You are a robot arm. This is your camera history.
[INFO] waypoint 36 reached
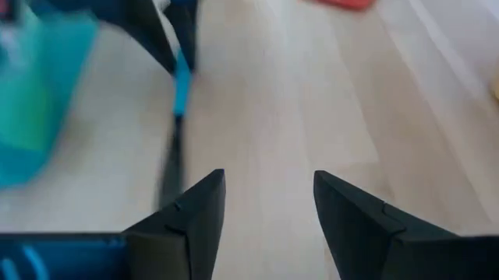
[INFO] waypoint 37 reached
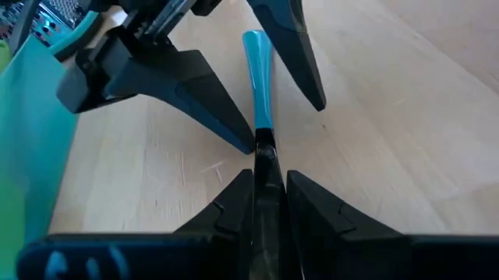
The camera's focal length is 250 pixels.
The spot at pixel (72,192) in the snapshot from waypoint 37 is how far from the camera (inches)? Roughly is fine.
7 inches
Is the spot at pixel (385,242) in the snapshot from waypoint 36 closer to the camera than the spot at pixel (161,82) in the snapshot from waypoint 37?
yep
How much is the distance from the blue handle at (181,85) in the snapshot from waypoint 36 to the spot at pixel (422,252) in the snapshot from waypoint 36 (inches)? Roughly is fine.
9 inches
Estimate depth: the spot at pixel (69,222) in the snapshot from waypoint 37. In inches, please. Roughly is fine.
6 inches
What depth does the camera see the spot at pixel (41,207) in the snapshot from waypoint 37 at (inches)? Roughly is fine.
6 inches
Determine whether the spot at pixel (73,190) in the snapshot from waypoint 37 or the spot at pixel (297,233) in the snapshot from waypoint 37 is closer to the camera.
the spot at pixel (297,233) in the snapshot from waypoint 37
